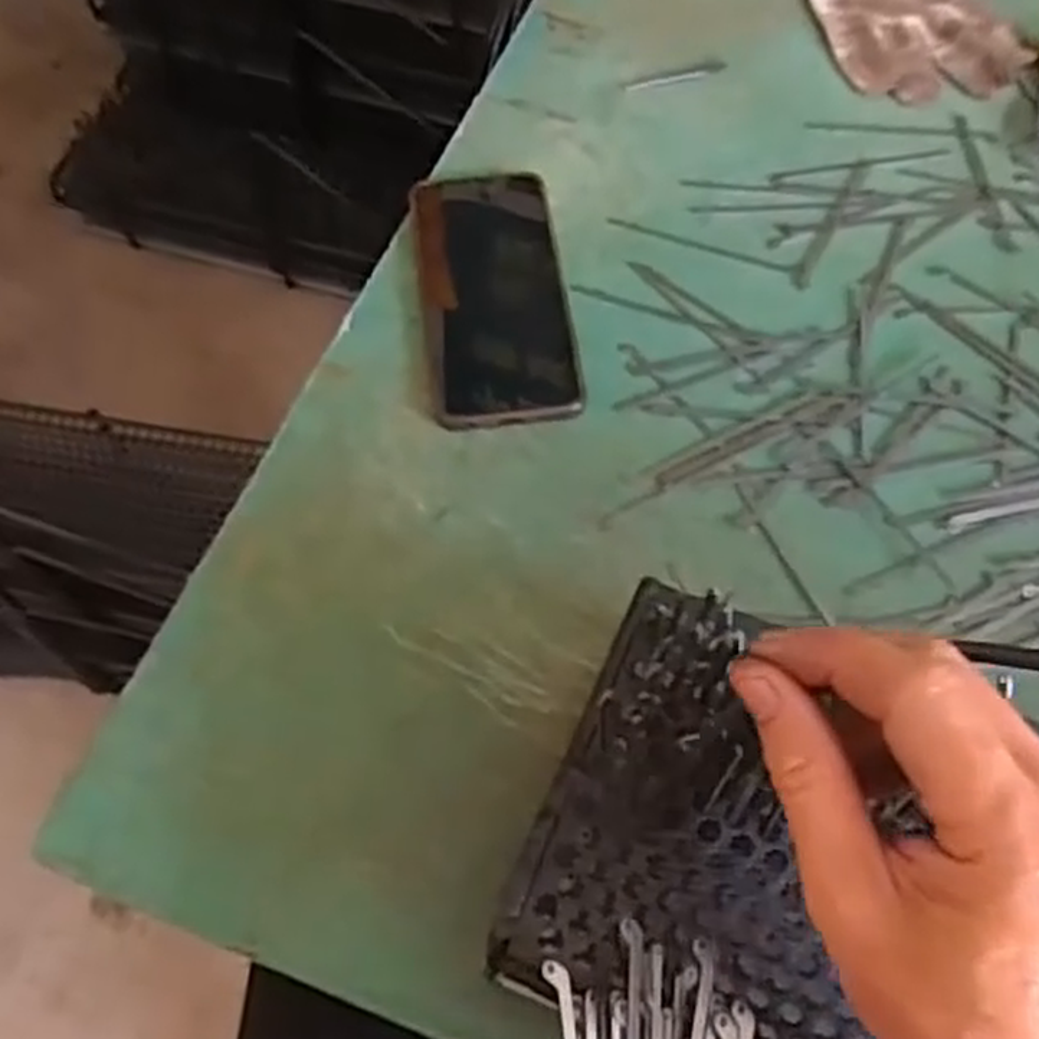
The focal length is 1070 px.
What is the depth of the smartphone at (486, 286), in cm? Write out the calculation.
Opposite edges: (481, 177), (510, 422)
Real span parallel to the image plane ≈ 12.8 cm
Apparent span = √((510 - 481)² + (422 - 177)²) = 247 px
Depth = focal length · real span / apparent span = 1070 · 12.8 / 247 = 55.4 cm
